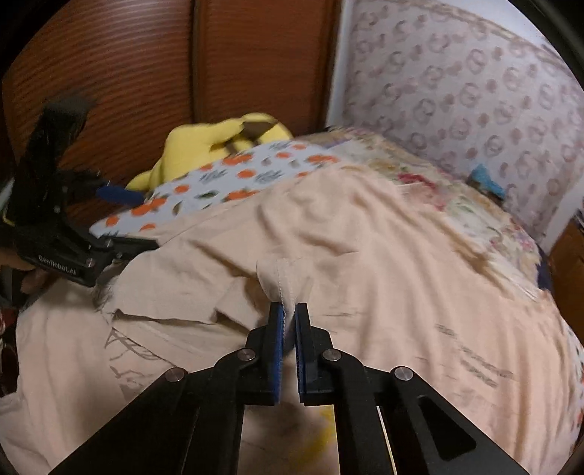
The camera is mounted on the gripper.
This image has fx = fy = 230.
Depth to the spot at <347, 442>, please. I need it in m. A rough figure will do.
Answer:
About 0.04 m from the camera.
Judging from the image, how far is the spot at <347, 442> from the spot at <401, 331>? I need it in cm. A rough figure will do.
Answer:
About 12 cm.
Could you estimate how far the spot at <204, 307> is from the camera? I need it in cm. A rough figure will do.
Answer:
The camera is 14 cm from the spot at <204, 307>.
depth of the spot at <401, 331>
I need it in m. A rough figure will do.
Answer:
It's roughly 0.14 m from the lens.
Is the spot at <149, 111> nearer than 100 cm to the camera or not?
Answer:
Yep.
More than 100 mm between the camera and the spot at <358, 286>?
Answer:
Yep.
